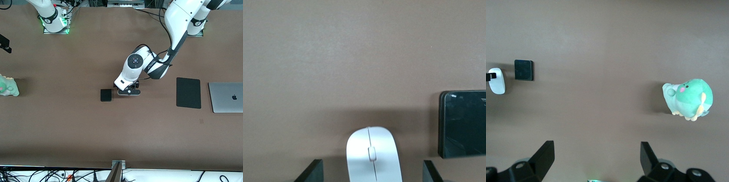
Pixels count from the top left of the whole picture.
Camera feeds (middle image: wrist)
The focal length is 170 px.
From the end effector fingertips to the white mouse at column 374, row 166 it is 1.0 inches.
